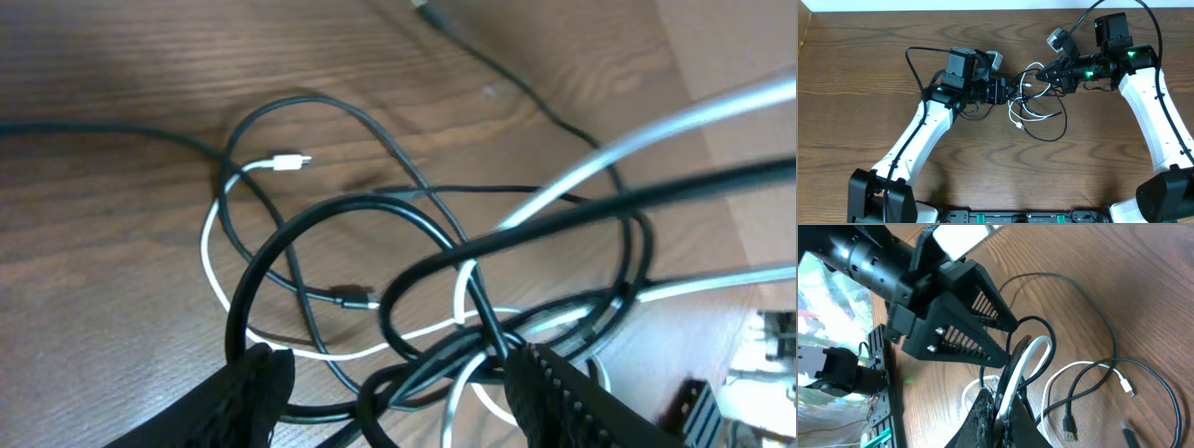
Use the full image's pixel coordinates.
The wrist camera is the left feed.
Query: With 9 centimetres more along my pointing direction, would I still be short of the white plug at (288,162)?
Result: yes
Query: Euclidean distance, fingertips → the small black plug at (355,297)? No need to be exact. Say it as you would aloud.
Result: eighteen centimetres
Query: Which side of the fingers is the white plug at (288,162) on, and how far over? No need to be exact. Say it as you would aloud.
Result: left seven centimetres
